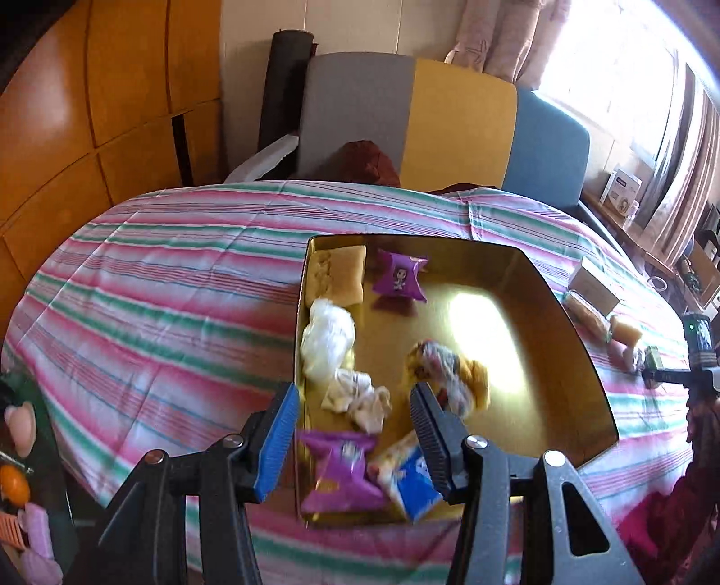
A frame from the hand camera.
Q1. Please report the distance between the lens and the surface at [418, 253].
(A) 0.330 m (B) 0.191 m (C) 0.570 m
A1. A

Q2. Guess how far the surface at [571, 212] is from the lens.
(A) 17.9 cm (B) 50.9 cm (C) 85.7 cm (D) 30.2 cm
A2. C

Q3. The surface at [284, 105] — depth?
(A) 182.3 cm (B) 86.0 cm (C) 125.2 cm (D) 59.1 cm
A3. B

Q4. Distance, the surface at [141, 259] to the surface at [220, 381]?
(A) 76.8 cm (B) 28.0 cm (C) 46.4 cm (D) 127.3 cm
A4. B

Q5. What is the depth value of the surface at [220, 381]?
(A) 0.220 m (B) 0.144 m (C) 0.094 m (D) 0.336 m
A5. A

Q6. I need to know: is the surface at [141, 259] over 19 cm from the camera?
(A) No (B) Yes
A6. B

